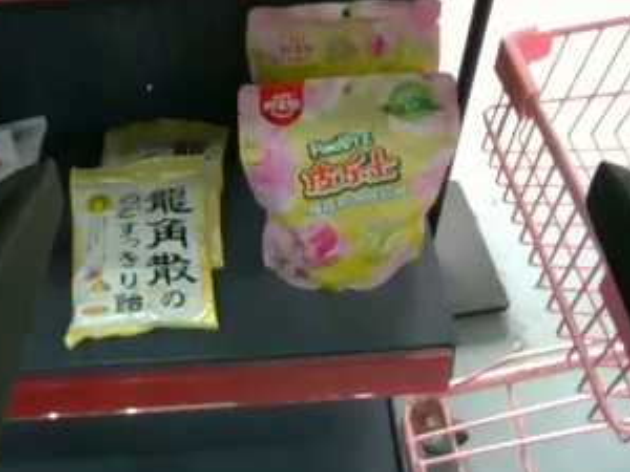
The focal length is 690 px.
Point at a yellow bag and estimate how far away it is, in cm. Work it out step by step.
Location: (141, 290)
Edge pixels: (74, 255), (206, 246)
Span in pixels = sqrt((206 - 74)**2 + (255 - 246)**2) = 132 px
Actual span ~ 12.2 cm
Distance from the camera = focal length * actual span / span in pixels = 690 * 12.2 / 132 = 63.8 cm
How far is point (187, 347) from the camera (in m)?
0.603
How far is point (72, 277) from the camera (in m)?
0.634
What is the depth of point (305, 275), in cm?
64.1
